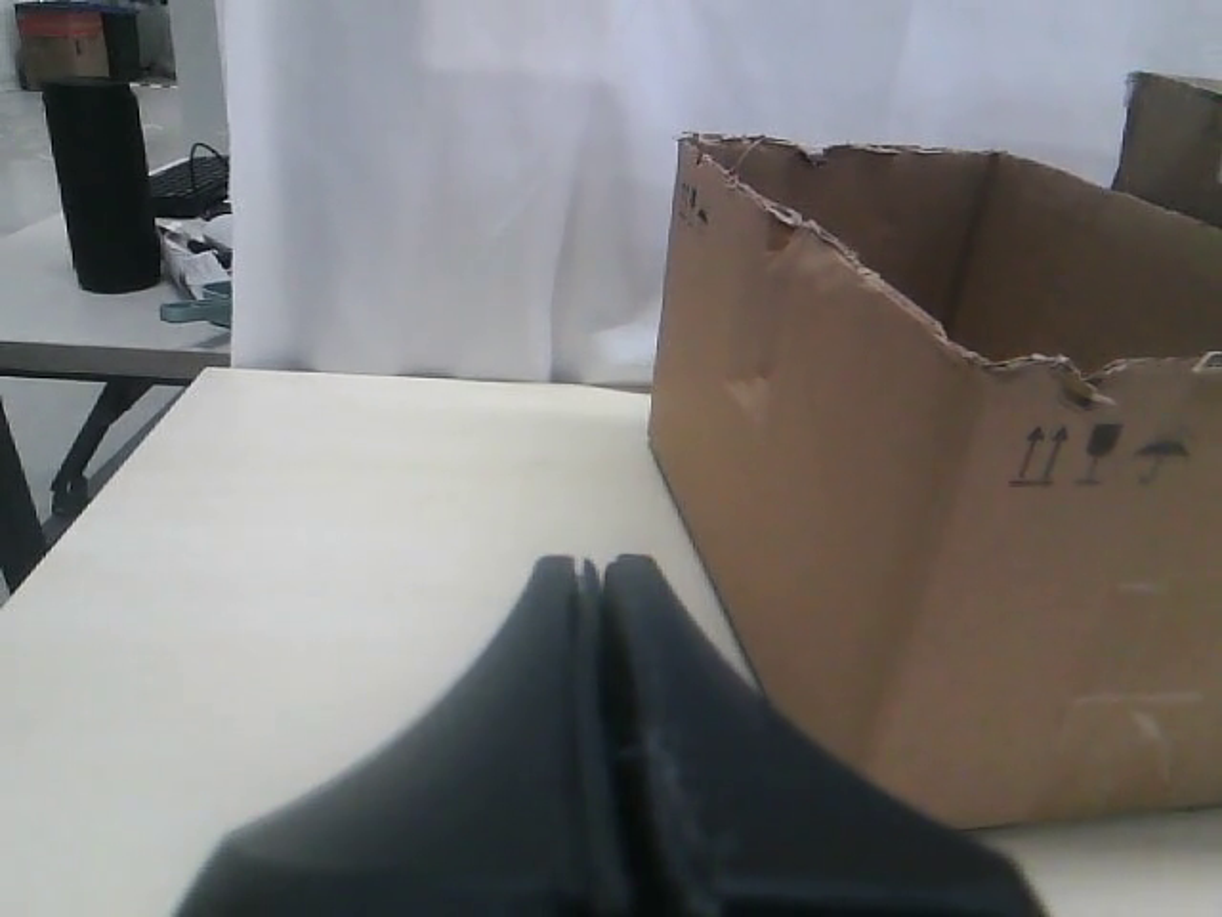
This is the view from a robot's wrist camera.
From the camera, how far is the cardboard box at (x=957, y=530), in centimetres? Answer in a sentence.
The depth of the cardboard box at (x=957, y=530) is 28.8 cm.
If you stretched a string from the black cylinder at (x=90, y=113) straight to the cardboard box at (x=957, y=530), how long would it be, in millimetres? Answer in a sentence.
The 3D distance between the black cylinder at (x=90, y=113) and the cardboard box at (x=957, y=530) comes to 780 mm.
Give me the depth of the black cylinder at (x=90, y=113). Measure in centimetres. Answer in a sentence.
The camera is separated from the black cylinder at (x=90, y=113) by 78.2 cm.
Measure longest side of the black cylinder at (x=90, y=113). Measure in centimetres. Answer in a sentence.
A ruler laid along the black cylinder at (x=90, y=113) would read about 17.9 cm.
